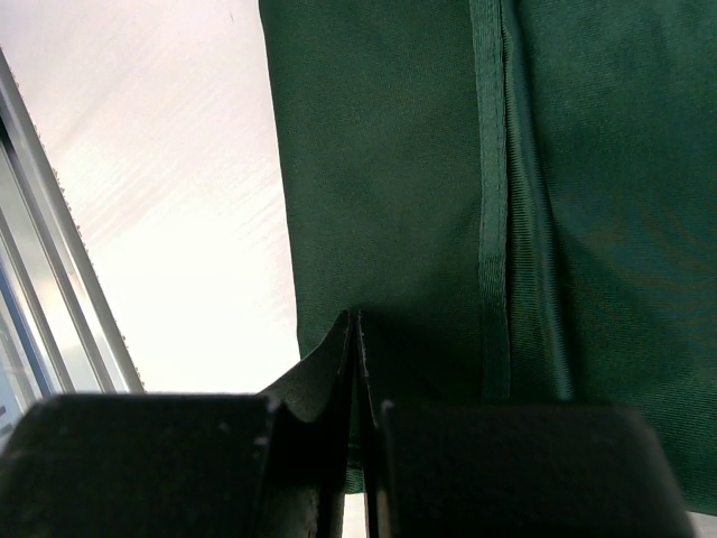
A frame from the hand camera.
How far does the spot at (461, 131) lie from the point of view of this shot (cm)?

About 13 cm

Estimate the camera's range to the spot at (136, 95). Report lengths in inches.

About 8 in

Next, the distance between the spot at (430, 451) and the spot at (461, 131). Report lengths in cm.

About 12 cm

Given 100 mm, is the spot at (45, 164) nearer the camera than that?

Nope

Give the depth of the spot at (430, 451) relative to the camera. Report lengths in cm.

About 3 cm

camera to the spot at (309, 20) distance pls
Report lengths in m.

About 0.15 m

